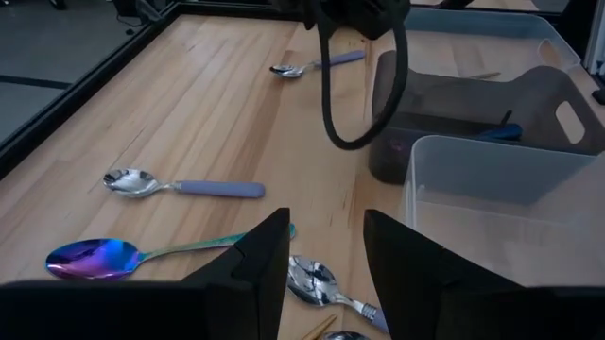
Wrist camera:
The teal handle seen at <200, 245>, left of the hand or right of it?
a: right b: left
b

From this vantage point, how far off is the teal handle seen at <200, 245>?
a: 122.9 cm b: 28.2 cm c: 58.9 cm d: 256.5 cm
b

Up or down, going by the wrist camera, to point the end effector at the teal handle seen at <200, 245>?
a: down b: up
a

